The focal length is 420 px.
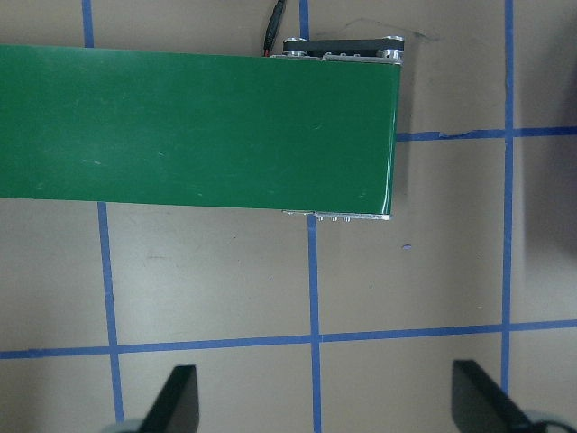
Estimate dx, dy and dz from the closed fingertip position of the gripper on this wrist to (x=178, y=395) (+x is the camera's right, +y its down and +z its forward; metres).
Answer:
(-0.045, -0.007, -0.037)

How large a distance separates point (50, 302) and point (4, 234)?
0.312 feet

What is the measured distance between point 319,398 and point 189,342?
0.178 metres

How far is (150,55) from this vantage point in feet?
1.349

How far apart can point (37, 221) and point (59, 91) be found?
16.7 centimetres

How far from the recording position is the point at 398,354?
52.7 centimetres

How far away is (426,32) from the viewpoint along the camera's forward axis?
1.597 feet

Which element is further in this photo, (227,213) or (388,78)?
(227,213)

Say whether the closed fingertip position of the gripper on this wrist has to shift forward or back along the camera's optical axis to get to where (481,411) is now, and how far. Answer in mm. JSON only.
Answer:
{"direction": "back", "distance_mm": 37}

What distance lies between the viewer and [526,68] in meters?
0.495

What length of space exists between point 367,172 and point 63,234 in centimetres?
35.9

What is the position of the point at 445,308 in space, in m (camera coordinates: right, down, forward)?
(0.191, 0.120, 0.523)

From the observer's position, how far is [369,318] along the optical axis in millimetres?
520

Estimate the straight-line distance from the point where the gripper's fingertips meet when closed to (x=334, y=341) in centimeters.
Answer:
37.7

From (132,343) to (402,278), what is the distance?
342 mm

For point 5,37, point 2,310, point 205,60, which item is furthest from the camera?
point 2,310

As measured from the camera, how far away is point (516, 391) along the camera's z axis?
539 mm

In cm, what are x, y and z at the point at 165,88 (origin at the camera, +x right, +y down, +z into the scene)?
(-12.8, -12.4, 41.5)

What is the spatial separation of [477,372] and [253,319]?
404 millimetres

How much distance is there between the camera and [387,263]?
20.23 inches

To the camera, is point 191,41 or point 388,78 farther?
point 191,41

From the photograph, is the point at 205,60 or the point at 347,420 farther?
the point at 347,420

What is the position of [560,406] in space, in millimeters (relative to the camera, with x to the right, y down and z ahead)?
(350, 253, 543)

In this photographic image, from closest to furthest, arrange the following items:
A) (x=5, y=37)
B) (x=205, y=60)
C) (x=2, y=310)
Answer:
(x=205, y=60)
(x=5, y=37)
(x=2, y=310)

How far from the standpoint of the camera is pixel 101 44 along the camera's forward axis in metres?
0.472

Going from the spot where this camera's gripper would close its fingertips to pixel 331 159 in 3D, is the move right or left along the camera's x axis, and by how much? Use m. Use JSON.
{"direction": "right", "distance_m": 0.028}

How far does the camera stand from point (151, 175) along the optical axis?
16.58 inches
